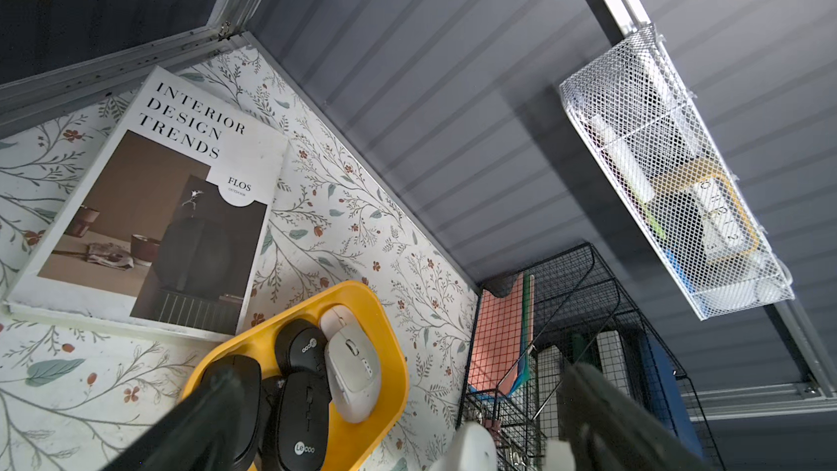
To bring the tool in line with the book titled Interior Design Trends at column 156, row 205, nudge it left.
Centering the tool tip on the box at column 391, row 334 calls for a sideways translation of 11 millimetres left.
